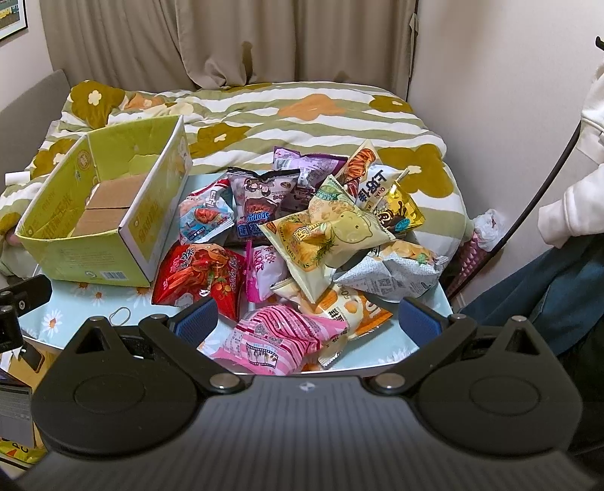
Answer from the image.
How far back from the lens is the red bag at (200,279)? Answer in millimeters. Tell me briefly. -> Estimated at 314 millimetres.
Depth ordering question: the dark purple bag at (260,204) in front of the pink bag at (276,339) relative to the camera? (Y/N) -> N.
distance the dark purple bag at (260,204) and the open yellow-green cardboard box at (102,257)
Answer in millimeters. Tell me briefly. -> Close to 234 millimetres.
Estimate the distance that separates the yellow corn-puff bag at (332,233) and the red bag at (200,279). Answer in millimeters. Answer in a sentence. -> That's roughly 163 millimetres.
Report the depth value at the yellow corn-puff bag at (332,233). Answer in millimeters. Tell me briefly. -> Somewhere near 301 millimetres.
